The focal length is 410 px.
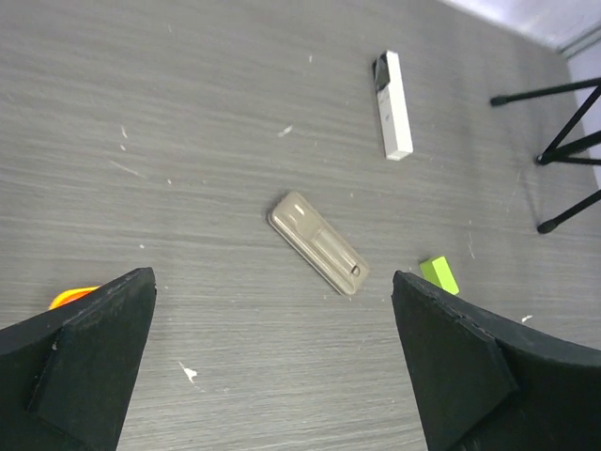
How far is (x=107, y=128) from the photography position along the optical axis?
39.7 cm

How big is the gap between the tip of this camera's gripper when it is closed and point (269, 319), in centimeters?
28.8

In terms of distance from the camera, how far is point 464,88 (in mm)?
691

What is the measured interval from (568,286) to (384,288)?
15.00 inches

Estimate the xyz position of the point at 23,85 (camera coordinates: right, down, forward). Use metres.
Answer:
(-0.264, -0.134, 0.370)

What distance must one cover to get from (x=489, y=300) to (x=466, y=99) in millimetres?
331

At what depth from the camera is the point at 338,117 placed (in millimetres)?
543

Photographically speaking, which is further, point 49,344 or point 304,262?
point 304,262

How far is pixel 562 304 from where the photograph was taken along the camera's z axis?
66.1 centimetres

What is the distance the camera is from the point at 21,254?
334mm

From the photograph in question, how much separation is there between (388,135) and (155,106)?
30.8 centimetres

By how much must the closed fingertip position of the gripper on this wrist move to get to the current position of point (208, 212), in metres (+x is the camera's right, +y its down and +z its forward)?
(-0.086, -0.032, 0.275)

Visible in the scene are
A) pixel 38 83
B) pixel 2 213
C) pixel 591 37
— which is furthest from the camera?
pixel 591 37

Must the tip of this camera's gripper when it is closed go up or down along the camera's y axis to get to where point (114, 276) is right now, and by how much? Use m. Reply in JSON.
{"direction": "down", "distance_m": 0.029}

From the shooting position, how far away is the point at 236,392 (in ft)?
1.278

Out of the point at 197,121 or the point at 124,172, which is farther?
the point at 197,121

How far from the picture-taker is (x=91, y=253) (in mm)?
361

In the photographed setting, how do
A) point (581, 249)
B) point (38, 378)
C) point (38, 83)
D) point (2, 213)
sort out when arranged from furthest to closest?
point (581, 249) → point (38, 83) → point (2, 213) → point (38, 378)

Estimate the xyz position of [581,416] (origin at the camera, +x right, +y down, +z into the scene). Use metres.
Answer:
(0.040, 0.028, 0.060)

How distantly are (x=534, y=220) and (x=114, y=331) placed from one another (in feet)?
2.383

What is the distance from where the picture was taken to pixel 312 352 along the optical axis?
43.8cm

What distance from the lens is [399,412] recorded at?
0.468 meters

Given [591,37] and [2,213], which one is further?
[591,37]

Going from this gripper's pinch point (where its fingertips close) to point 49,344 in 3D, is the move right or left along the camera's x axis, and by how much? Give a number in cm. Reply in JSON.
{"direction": "left", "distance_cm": 4.0}

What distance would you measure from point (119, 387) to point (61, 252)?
0.937ft

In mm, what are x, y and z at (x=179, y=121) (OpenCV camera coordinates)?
(-132, -113, 436)

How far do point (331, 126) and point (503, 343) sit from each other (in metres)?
0.478
